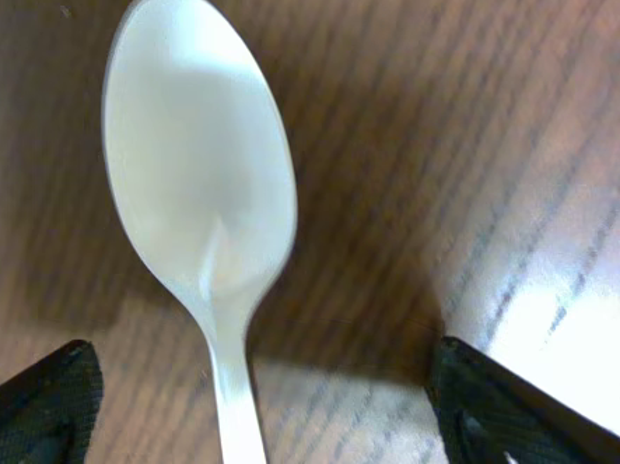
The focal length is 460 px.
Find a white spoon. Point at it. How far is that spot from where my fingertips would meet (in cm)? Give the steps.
Where the fingertips would meet: at (256, 377), depth ≈ 9.5 cm
White spoon: at (195, 137), depth ≈ 9.4 cm
Forward = object depth - fingertip depth = 9.4 - 9.5 = -0.1 cm
Right of the fingertips ≈ -1.3 cm
Down from the fingertips ≈ -5.0 cm
Straight-line distance = √(forward² + right² + down²) = √((-0.1)² + (-1.3)² + (-5.0)²) = 5.2 cm
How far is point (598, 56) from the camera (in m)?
0.079
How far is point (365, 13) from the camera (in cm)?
8.6
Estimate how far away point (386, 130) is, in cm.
8.9
